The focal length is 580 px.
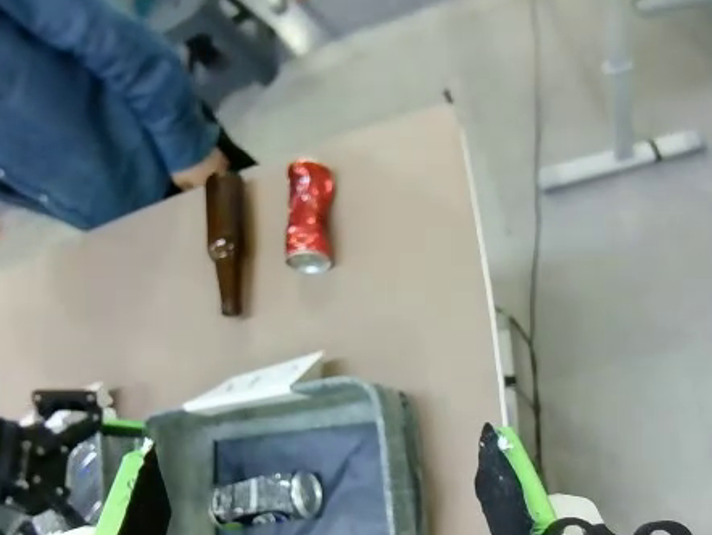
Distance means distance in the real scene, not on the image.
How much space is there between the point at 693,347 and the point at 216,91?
6.144 feet

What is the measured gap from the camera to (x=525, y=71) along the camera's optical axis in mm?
1701

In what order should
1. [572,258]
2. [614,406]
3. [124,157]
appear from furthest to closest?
[572,258], [614,406], [124,157]

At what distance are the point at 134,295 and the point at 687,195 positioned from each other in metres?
1.34

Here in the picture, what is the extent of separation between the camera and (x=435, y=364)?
23.20 inches

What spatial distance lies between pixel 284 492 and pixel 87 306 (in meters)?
0.48

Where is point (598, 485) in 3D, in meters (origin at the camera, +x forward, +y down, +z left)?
(1.214, 0.488, -0.571)

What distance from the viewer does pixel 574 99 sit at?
160.0 cm

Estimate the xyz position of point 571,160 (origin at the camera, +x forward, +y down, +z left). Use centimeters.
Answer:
(154.1, -30.1, -59.6)

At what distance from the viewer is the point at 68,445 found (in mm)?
439

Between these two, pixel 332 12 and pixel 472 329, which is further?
pixel 332 12

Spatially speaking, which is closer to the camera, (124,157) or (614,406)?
(124,157)

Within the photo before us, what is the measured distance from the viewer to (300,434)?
61.1 centimetres

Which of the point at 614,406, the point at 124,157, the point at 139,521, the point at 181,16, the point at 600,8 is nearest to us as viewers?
the point at 139,521

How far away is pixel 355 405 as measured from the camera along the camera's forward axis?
58.4 cm

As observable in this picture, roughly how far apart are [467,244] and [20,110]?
0.61 m

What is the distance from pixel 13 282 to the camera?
956mm

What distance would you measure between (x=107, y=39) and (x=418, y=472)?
65.6cm

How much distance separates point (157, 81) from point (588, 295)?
1.11 metres

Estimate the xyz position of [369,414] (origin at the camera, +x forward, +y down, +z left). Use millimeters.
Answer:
(582, 148, -15)

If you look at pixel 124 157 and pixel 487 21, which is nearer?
pixel 124 157

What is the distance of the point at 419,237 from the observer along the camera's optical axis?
0.65 metres

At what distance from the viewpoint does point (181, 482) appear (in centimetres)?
62.2
